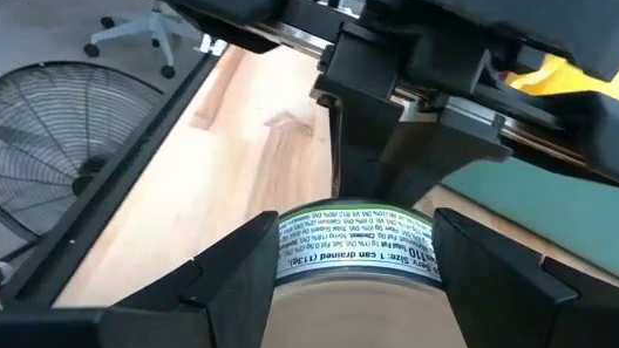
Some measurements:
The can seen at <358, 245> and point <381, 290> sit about 13 mm from each other.
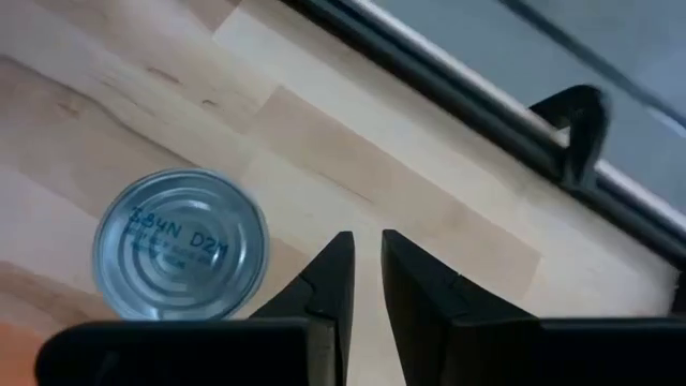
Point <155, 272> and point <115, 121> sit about 102 mm from each other.
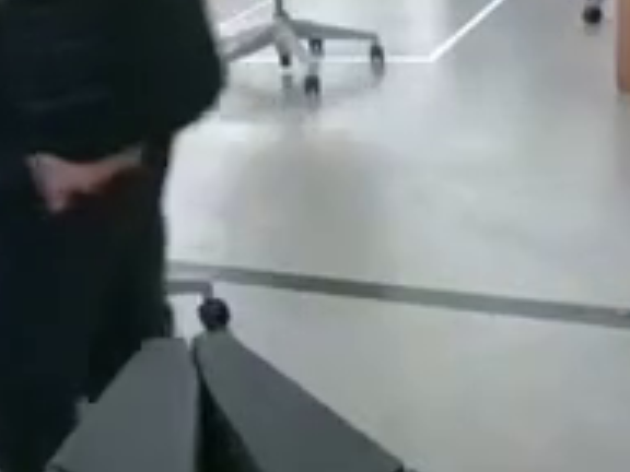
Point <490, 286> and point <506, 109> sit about 1179 mm from each other.
